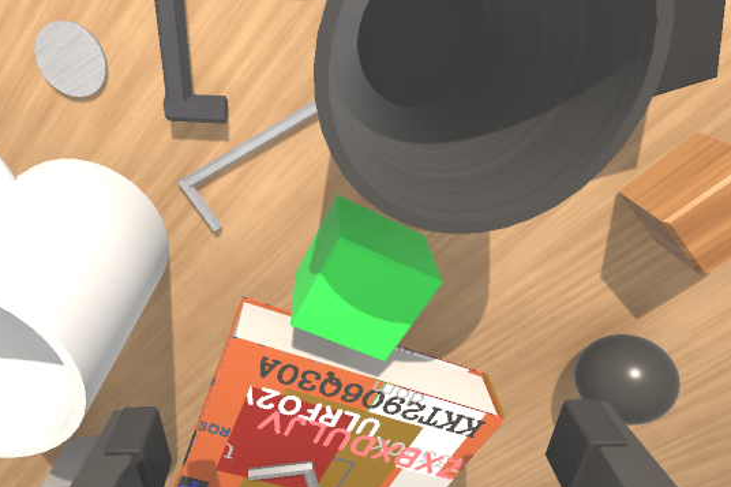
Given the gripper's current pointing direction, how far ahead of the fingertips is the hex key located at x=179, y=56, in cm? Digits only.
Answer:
8.6
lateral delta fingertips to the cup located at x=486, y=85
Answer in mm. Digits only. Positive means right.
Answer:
+43
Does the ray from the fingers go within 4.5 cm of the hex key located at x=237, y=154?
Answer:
nope
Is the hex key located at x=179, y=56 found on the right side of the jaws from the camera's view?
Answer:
nope
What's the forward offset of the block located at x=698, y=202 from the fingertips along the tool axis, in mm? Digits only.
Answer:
61
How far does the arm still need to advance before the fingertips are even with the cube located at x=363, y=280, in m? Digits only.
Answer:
0.053
